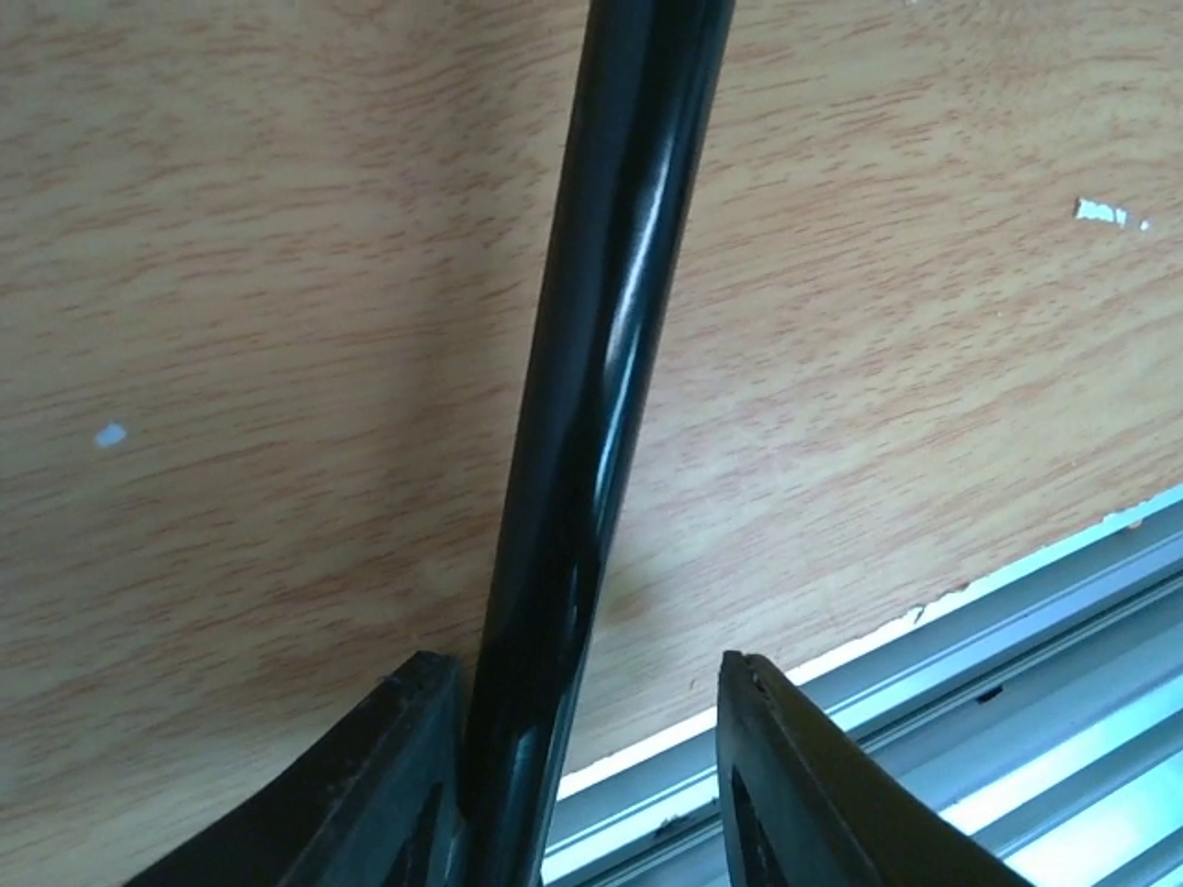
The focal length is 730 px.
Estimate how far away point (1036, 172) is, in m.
0.118
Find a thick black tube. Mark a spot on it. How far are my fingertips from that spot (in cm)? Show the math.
Where the fingertips would meet: pixel (590, 694), depth ~ 9.5 cm
Thick black tube: pixel (651, 50), depth ~ 6.2 cm
Forward = object depth - fingertip depth = 6.2 - 9.5 = -3.3 cm
Right of the fingertips ~ 0.5 cm
Down from the fingertips ~ -6.7 cm
Distance = sqrt(forward**2 + right**2 + down**2) = sqrt((-3.3)**2 + 0.5**2 + (-6.7)**2) = 7.5 cm
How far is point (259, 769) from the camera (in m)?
0.091
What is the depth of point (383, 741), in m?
0.071
